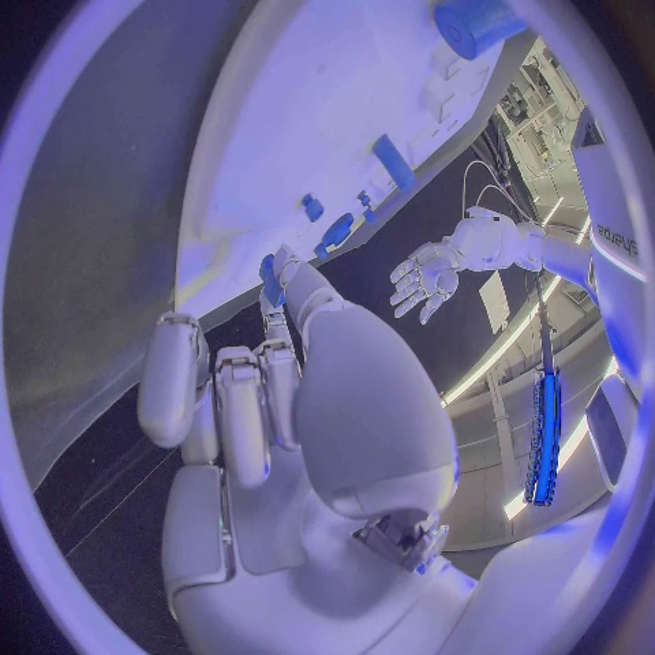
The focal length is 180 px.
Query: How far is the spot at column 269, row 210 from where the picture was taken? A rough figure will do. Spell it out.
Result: four inches
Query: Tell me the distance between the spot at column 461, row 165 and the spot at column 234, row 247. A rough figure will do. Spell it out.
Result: forty inches
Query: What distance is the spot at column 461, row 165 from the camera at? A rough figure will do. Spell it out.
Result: twenty-three inches
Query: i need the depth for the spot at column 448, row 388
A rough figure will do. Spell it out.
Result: forty-three inches
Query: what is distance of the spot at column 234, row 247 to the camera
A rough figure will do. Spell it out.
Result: five inches
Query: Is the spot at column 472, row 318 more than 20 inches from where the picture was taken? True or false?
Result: true
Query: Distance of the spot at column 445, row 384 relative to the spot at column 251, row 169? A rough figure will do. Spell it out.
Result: fifty-five inches
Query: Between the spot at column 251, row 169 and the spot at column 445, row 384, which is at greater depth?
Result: the spot at column 445, row 384
